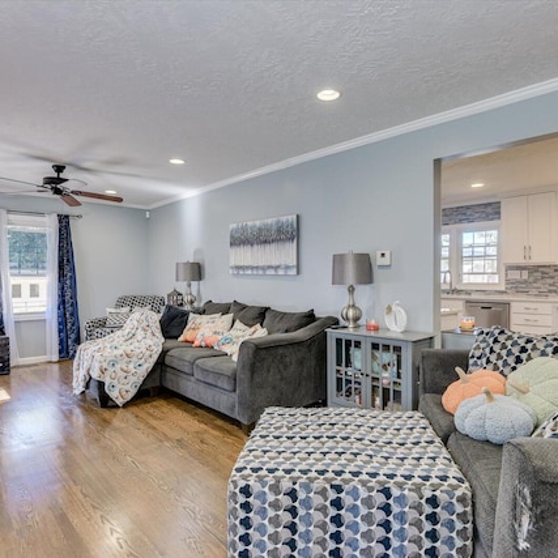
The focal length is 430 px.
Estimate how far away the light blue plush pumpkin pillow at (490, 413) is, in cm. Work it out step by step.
Opposite edges: (458, 406), (533, 432)
Real size ~ 34.4 cm
Size in pixels = sqrt((533 - 458)**2 + (432 - 406)**2) = 79 px
Depth = focal length * real size / size in pixels = 430 * 34.4 / 79 = 187.2 cm
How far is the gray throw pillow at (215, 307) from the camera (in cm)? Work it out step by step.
Opposite edges: (203, 307), (231, 307)
Real size ~ 33.4 cm
Size in pixels = 231 - 203 = 28 px
Depth = focal length * real size / size in pixels = 430 * 33.4 / 28 = 512.9 cm
